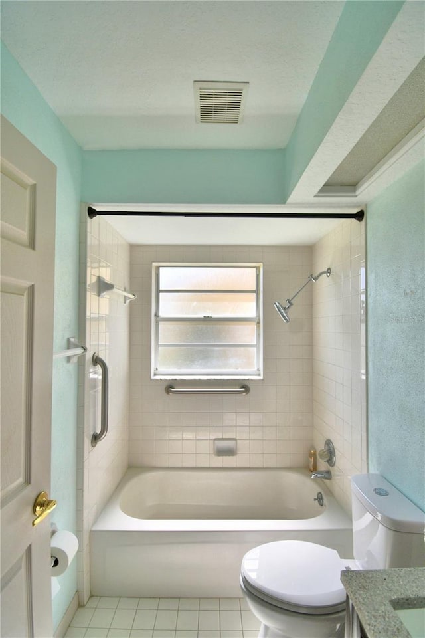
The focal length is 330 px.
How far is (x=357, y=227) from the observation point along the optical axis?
184cm

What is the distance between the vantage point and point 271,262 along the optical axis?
2766 mm

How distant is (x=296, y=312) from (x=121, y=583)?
2131 mm

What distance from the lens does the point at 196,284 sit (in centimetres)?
287

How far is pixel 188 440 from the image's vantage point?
269cm

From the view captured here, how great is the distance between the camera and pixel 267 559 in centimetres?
147

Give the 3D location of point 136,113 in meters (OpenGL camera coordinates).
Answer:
(-0.34, 0.93, -1.50)

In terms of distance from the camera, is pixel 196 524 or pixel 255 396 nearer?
pixel 196 524

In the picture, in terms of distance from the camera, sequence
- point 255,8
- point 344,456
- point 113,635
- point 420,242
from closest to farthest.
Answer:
point 255,8, point 420,242, point 113,635, point 344,456

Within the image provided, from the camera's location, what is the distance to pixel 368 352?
1.70 metres

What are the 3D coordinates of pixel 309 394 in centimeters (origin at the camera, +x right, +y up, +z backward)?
(80, -62, -272)

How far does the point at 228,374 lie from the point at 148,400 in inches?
27.3

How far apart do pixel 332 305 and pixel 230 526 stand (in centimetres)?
149

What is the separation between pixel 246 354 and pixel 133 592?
174 centimetres

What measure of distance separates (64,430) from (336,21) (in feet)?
6.27

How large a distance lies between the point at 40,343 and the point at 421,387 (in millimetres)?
1357

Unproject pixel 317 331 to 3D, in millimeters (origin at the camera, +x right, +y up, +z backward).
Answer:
(824, -97, -2619)

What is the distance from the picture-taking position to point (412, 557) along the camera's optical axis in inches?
47.2

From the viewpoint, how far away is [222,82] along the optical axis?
1285 millimetres

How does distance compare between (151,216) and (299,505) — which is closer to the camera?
(151,216)

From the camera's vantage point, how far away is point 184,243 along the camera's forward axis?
2703 mm

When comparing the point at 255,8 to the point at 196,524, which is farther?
the point at 196,524

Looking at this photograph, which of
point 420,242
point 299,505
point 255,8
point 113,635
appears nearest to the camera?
point 255,8
